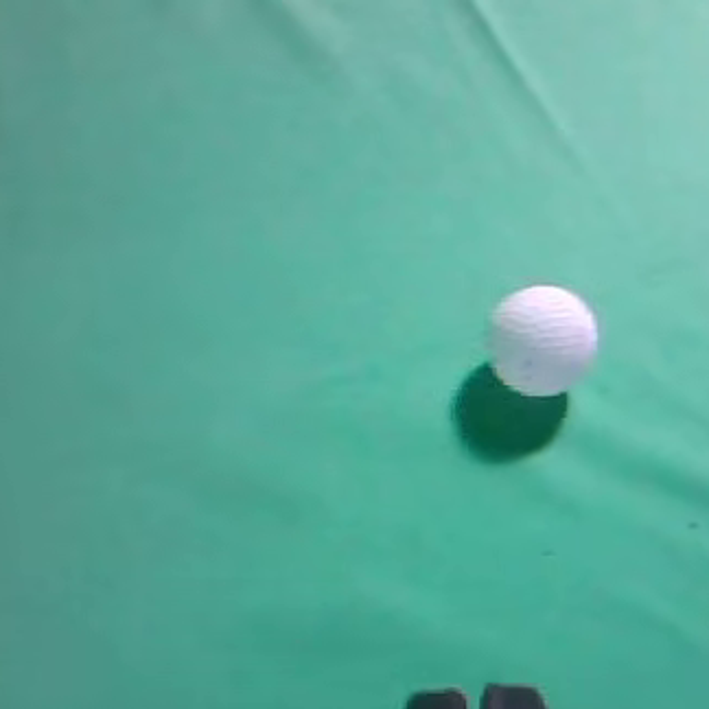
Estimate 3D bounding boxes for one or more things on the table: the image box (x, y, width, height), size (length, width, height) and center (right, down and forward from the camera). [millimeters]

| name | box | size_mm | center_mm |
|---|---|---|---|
| white golf ball | [490, 287, 107, 109] | [37, 28, 41] | [66, 2, 385] |

